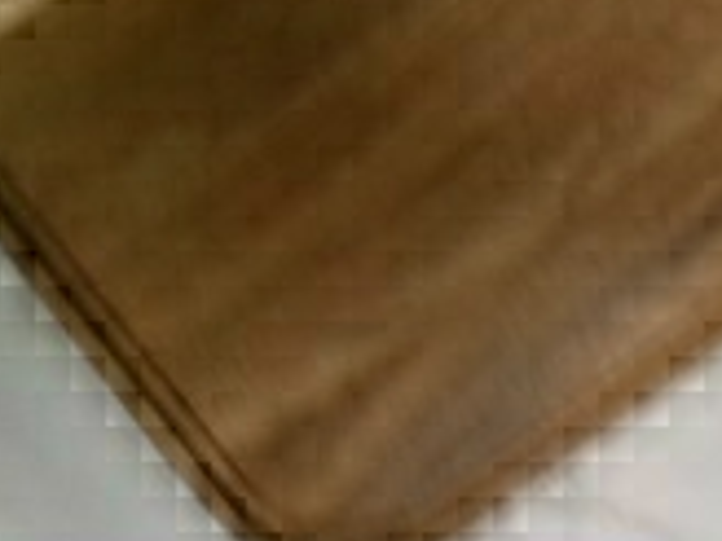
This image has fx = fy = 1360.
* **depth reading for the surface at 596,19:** 427 mm
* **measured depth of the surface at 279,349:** 428 mm
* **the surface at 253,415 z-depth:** 427 mm
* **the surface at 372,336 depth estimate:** 426 mm
